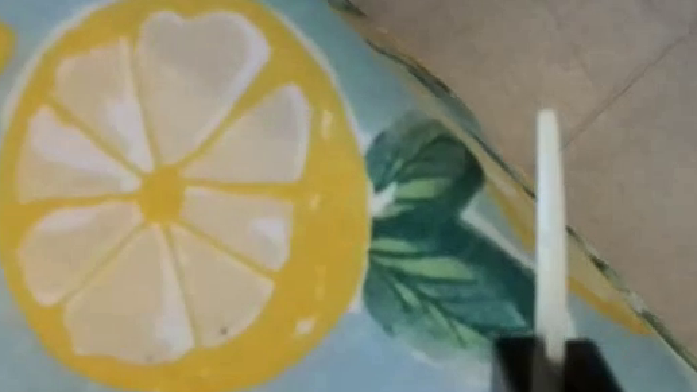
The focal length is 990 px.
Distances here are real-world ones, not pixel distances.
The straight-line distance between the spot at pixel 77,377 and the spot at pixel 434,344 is 3 inches.
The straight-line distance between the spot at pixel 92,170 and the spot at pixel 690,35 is 32 inches.
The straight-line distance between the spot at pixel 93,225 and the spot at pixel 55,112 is 1 inch.
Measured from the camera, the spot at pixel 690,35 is 36 inches away.
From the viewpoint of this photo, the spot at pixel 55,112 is 7 inches away.
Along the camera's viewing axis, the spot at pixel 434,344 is 7 inches out.
